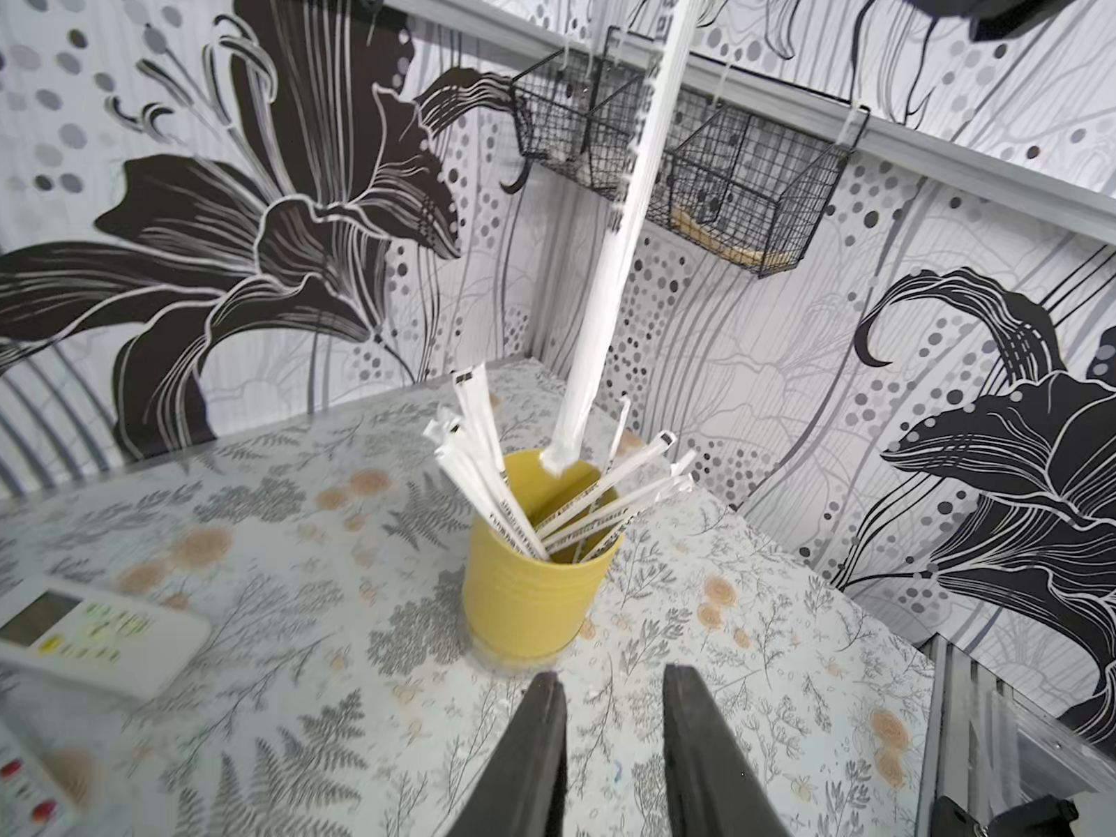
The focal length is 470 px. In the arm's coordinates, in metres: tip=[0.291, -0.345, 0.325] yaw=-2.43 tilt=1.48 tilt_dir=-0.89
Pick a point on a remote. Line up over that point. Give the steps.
Remote: pixel (84, 639)
Going straight down, the gripper lands: below the image
Error right in the image ≈ -0.279 m
Error up in the image ≈ 0.145 m
Image right, in the arm's axes = (cos(yaw), sin(yaw)) = (cos(-2.43), sin(-2.43)) = (-0.757, -0.653)
Image up, in the arm's axes = (-sin(yaw), cos(yaw)) = (0.653, -0.757)
Move = error right × image right + error up × image up = -0.279 × (-0.757, -0.653) + 0.145 × (0.653, -0.757) = (0.306, 0.072) m
Goal = tip + move = (0.291, -0.345) + (0.306, 0.072) = (0.597, -0.273) m
Length of the move = √(0.306² + 0.072²) = 0.314 m
Lined up before the move (within 0.02 m)? 0.314 ≥ 0.02, so no
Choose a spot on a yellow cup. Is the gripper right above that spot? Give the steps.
Yellow cup: pixel (524, 601)
Going straight down, the gripper lands: below the image
Error right in the image ≈ 0.001 m
Error up in the image ≈ 0.165 m
Image right, in the arm's axes = (cos(yaw), sin(yaw)) = (cos(-2.43), sin(-2.43)) = (-0.757, -0.653)
Image up, in the arm's axes = (-sin(yaw), cos(yaw)) = (0.653, -0.757)
Move = error right × image right + error up × image up = 0.001 × (-0.757, -0.653) + 0.165 × (0.653, -0.757) = (0.107, -0.126) m
Goal = tip + move = (0.291, -0.345) + (0.107, -0.126) = (0.398, -0.471) m
Length of the move = √(0.107² + (-0.126)²) = 0.165 m
Lined up (within 0.02 m)? 0.165 ≥ 0.02, so no
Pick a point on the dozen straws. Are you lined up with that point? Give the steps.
Dozen straws: pixel (492, 471)
Going straight down, the gripper lands: below the image
Error right in the image ≈ -0.042 m
Error up in the image ≈ 0.195 m
Image right, in the arm's axes = (cos(yaw), sin(yaw)) = (cos(-2.43), sin(-2.43)) = (-0.757, -0.653)
Image up, in the arm's axes = (-sin(yaw), cos(yaw)) = (0.653, -0.757)
Move = error right × image right + error up × image up = -0.042 × (-0.757, -0.653) + 0.195 × (0.653, -0.757) = (0.159, -0.120) m
Goal = tip + move = (0.291, -0.345) + (0.159, -0.120) = (0.450, -0.465) m
Length of the move = √(0.159² + (-0.120)²) = 0.199 m
Lined up (within 0.02 m)? 0.199 ≥ 0.02, so no
